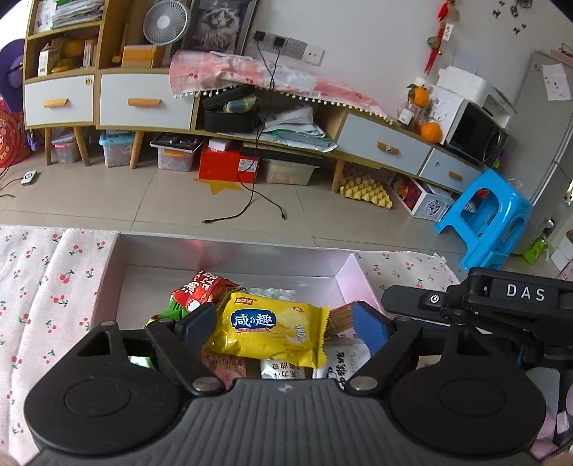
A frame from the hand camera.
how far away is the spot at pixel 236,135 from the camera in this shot Measured from the camera, the spot at pixel 236,135 is 883 millimetres away.
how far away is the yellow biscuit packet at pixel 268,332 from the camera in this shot Measured from the camera, the yellow biscuit packet at pixel 268,332 is 183 millimetres away.
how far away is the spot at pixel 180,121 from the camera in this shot Measured from the camera, the spot at pixel 180,121 is 811 millimetres away.
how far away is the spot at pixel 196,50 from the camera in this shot Measured from the camera, the spot at pixel 196,50 is 818 millimetres away.
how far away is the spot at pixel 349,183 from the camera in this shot Measured from the camera, the spot at pixel 349,183 is 1219 millimetres away.
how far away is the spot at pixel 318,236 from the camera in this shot Measured from the camera, the spot at pixel 318,236 is 929 millimetres away.
